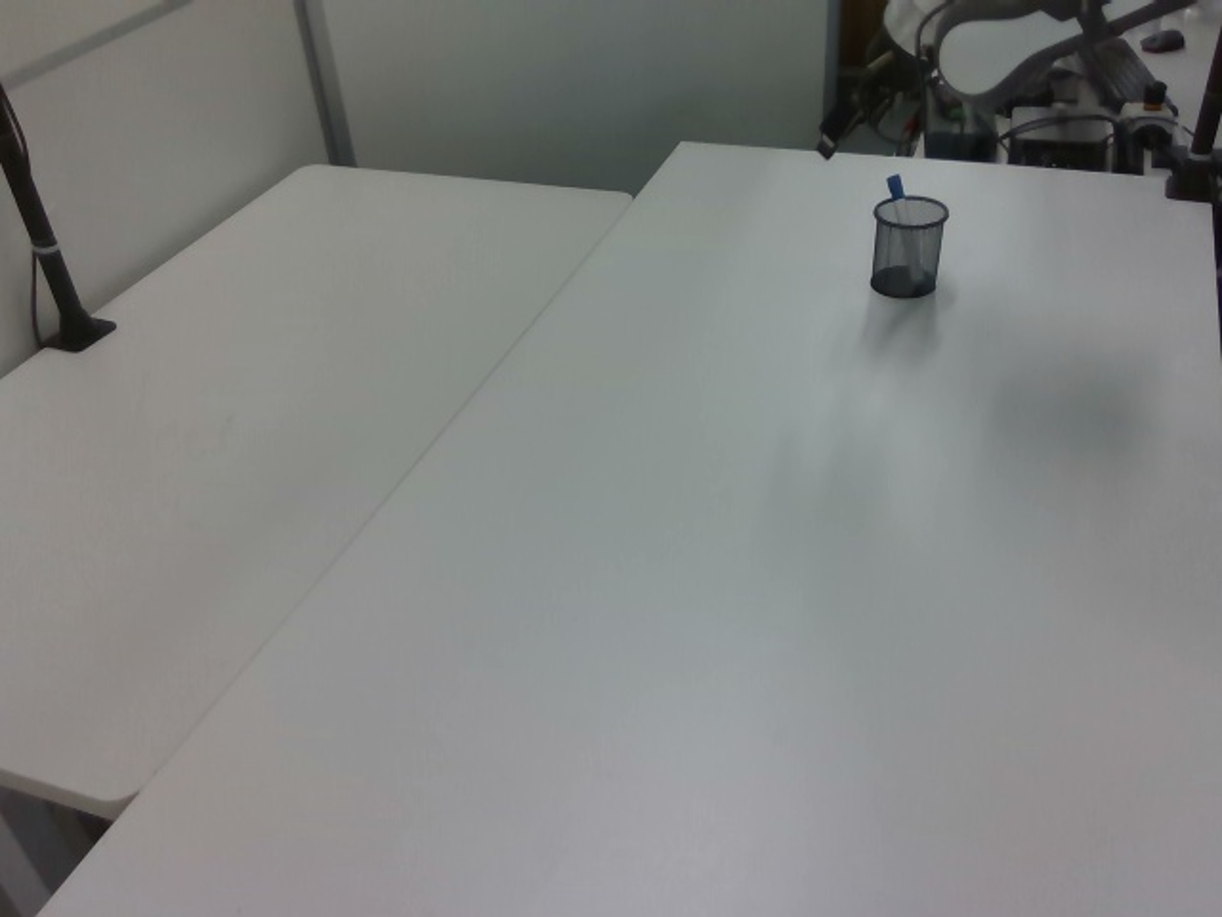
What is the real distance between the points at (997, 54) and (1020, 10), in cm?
4.0
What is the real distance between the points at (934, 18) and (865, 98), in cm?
12.7
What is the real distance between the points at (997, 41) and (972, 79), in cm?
4.1
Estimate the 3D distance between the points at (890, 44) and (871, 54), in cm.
3.0
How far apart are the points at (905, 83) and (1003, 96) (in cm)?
18.7
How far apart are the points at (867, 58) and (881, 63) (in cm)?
2.2
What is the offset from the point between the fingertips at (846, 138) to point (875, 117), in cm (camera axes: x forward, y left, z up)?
0.9, -3.6, 2.7
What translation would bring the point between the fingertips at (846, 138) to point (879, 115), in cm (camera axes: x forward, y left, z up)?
0.4, -3.9, 2.8
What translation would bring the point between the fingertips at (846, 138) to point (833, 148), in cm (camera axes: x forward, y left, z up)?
-4.2, 2.4, -2.3
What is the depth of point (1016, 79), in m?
1.058
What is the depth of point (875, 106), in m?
1.291
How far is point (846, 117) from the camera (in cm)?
127.0
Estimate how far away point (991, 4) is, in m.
1.042
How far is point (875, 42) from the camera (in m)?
1.244
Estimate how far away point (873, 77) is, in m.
1.257
